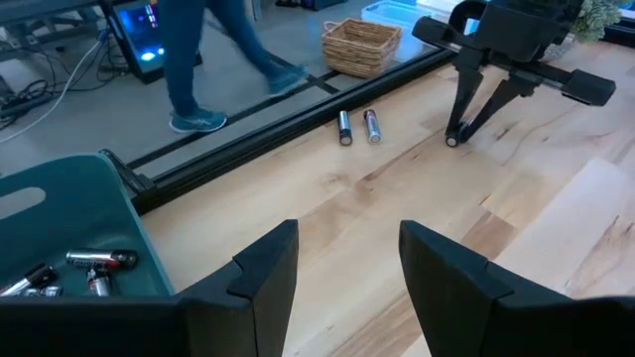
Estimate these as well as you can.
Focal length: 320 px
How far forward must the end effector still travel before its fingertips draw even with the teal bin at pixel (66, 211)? About 11.9 cm, forward only.
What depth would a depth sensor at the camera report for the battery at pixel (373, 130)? Roughly 35.3 cm from the viewpoint.
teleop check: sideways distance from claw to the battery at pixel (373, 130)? Just about 4.7 cm to the right.
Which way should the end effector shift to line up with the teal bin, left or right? The answer is left.
